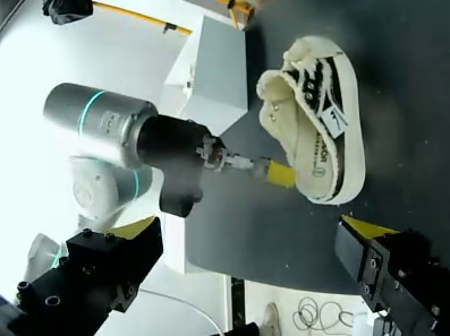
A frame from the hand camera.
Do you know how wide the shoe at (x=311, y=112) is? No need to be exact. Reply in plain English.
126mm wide.

